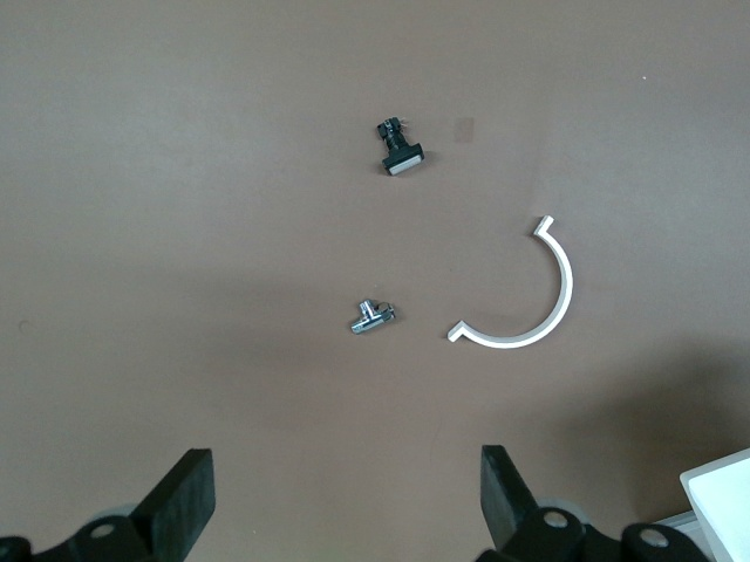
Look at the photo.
required lateral move for the small metal fitting seen at (x=379, y=315): right
the small metal fitting seen at (x=379, y=315) ahead of fingertips along the tool axis: 16.5 inches
